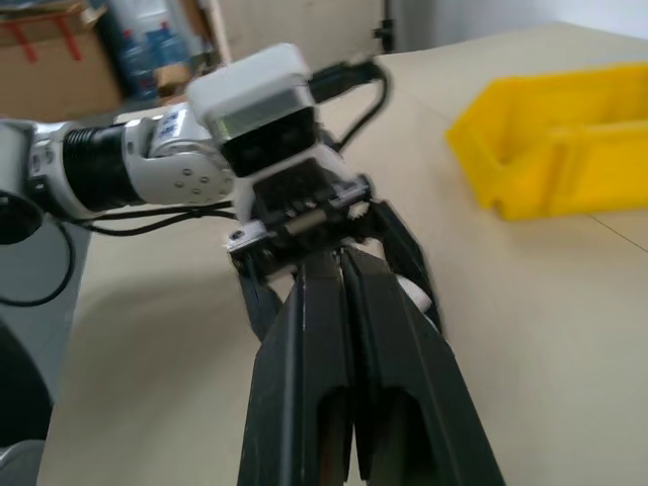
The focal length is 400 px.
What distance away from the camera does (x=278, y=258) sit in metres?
0.19

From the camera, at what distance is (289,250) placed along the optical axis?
0.629ft

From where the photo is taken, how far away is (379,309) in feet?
0.23

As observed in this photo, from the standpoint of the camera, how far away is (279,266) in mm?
192

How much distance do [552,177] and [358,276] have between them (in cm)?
29.1

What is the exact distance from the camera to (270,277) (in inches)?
7.61

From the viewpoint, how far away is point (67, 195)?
0.848 feet

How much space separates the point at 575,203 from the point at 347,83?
0.770 ft

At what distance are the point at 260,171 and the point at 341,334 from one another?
0.480ft

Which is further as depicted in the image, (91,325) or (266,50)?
(91,325)

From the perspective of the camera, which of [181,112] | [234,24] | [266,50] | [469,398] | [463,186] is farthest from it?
[234,24]

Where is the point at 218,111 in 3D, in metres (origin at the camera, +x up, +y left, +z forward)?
(0.055, 0.041, 0.165)

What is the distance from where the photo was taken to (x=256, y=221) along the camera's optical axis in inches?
7.56

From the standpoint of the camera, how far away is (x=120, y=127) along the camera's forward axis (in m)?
0.26

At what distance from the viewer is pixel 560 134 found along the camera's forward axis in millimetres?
280

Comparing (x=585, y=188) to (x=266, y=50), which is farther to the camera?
(x=585, y=188)

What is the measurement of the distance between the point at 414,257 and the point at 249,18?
0.77m

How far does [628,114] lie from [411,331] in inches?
17.69

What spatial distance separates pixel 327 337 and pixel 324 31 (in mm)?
910

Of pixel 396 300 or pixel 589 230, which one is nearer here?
pixel 396 300

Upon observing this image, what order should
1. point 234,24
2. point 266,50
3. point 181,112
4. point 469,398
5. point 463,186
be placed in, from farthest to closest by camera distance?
point 234,24
point 463,186
point 181,112
point 266,50
point 469,398

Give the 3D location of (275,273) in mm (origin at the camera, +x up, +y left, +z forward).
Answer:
(-14, 20, 192)

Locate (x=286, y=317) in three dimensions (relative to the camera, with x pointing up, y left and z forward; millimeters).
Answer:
(-12, 5, 69)
